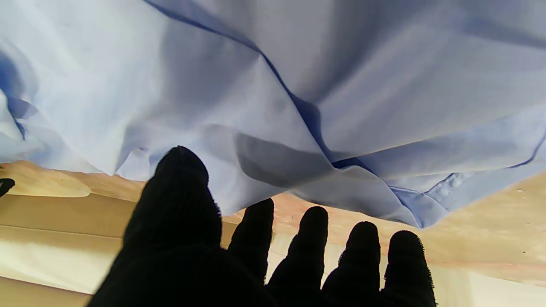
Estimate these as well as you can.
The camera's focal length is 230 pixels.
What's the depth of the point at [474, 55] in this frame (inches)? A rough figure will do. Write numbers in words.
Three inches
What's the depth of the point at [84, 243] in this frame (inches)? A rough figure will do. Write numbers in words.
Fourteen inches
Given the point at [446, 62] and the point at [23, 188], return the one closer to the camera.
The point at [446, 62]
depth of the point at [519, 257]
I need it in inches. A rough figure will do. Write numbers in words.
Eight inches
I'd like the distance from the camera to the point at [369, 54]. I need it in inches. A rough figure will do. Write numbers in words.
Three inches
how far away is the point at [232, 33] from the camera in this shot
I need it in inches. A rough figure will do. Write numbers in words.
Three inches
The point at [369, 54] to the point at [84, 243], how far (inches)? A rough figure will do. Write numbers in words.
Eighteen inches
